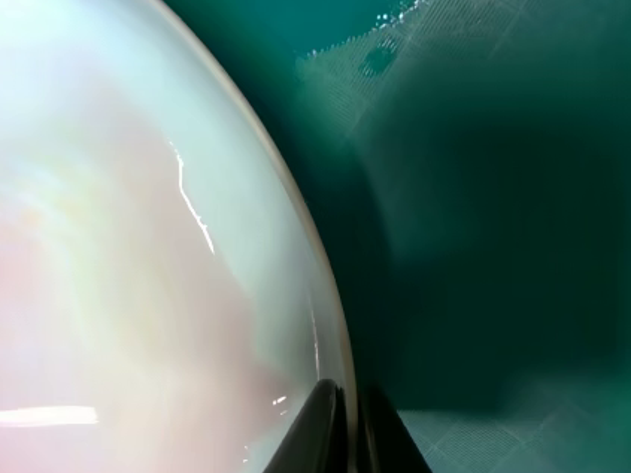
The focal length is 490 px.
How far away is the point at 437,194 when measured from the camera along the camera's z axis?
8.7cm

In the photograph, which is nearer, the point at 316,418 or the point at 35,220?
the point at 316,418

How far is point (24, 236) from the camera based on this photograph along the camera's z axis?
110 mm

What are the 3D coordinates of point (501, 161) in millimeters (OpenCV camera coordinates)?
(33, -13, 82)

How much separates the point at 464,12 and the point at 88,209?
83mm

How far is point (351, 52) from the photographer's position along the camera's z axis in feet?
0.280

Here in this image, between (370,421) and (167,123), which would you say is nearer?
(370,421)

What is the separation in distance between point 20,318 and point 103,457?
0.125ft

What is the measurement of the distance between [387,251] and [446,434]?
0.040 metres

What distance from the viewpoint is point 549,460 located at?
3.65 inches

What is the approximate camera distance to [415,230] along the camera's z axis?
0.089 metres

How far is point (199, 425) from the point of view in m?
0.109

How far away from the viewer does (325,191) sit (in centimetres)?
9.2

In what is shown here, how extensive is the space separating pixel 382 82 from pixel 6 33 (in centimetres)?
7.5

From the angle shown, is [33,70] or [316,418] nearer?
[316,418]

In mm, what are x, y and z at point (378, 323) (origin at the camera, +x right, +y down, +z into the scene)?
(13, 17, 96)

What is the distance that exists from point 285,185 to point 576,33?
5.6 centimetres

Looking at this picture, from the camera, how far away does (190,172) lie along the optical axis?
0.313ft

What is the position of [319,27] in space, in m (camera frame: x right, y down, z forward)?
(0.001, -0.037, 0.086)

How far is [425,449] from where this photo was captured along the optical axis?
0.100 meters

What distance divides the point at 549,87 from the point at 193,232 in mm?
71
